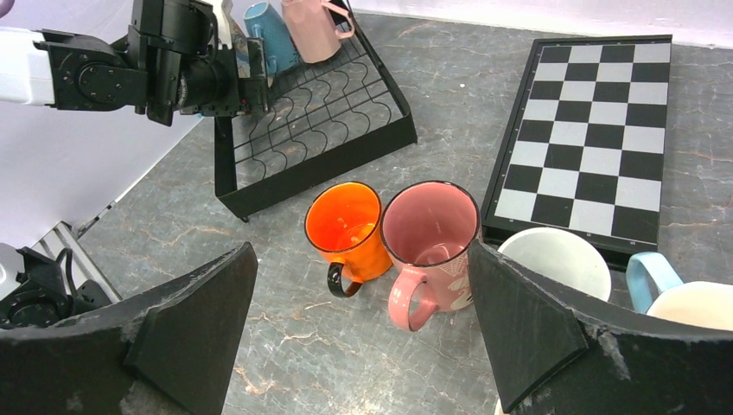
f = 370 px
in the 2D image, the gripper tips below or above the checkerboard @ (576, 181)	Below.
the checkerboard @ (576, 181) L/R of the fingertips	Right.
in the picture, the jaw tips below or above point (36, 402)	Above.
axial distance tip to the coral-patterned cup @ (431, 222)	0.146 m.
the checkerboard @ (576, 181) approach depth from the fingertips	0.185 m.
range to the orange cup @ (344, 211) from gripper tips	0.296 m.
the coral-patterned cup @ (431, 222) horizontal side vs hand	Right.
